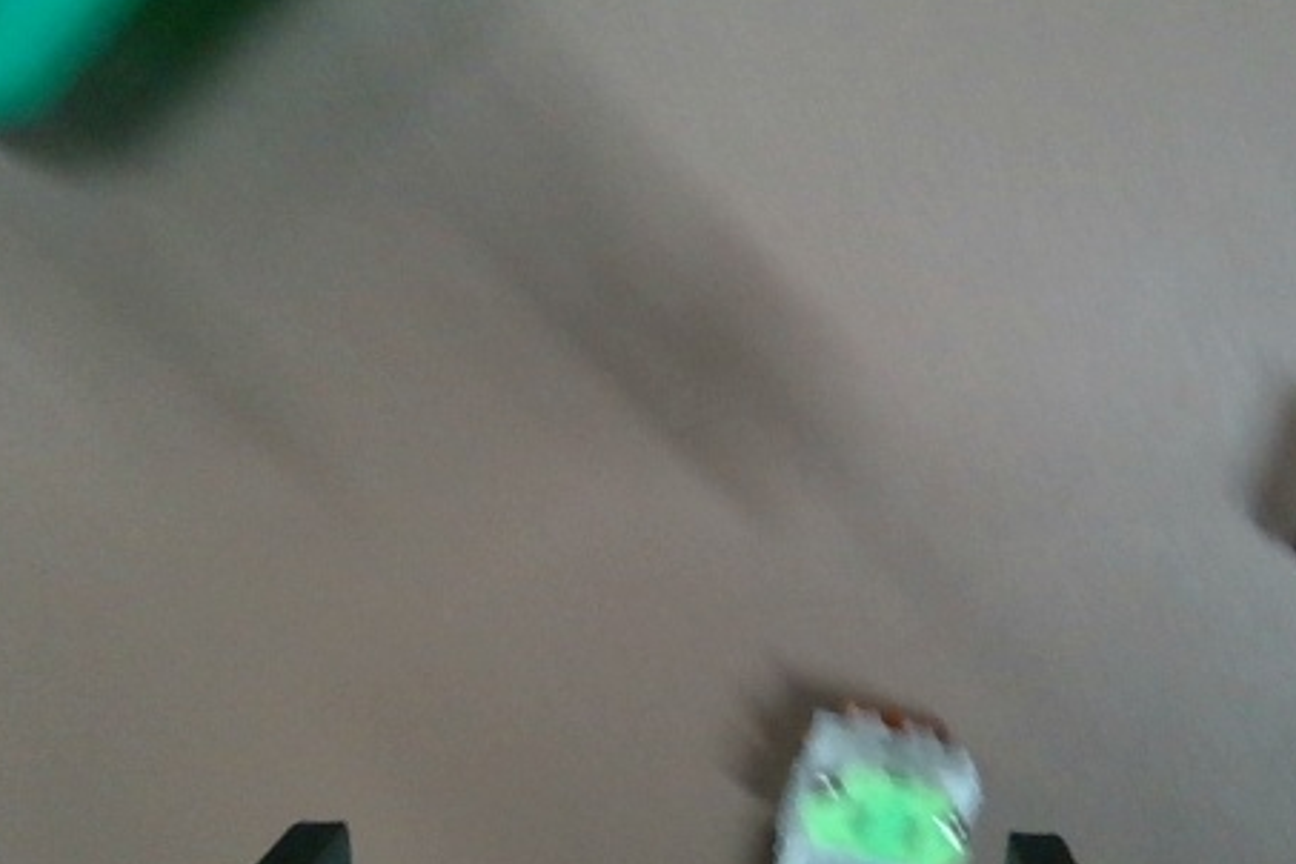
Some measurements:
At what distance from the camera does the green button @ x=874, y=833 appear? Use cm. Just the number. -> 23.8
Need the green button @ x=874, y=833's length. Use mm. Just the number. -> 35
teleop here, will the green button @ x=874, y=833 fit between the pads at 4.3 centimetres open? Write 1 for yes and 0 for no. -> 1
